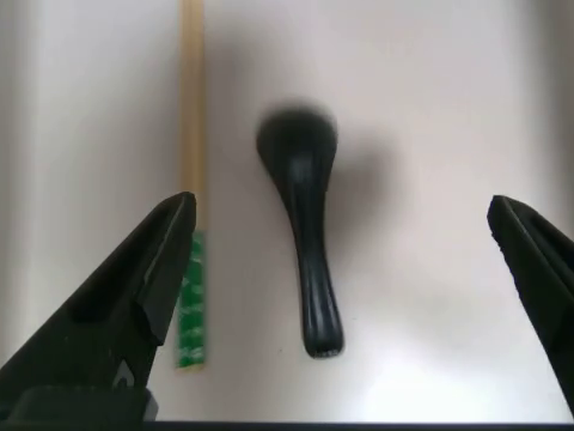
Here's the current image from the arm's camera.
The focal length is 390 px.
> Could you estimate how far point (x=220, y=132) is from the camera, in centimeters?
24.9
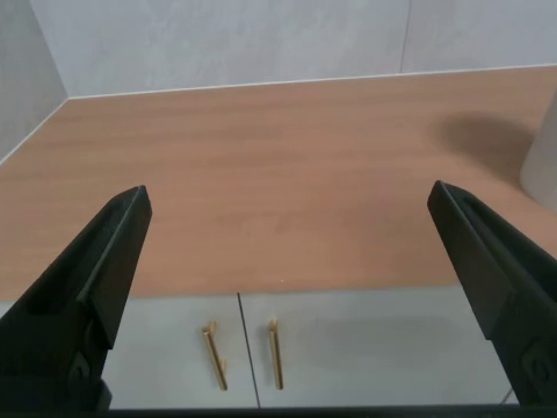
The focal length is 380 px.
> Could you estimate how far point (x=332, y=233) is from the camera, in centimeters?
46.7
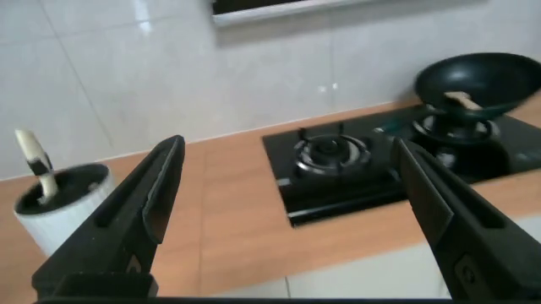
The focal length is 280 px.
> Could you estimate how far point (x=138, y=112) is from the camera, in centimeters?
92.3
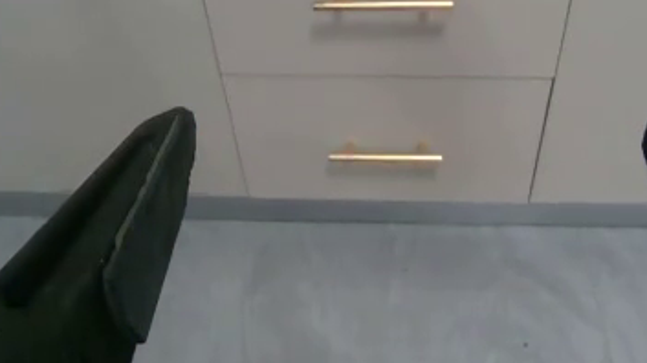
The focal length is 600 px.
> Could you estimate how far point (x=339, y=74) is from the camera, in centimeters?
78.9
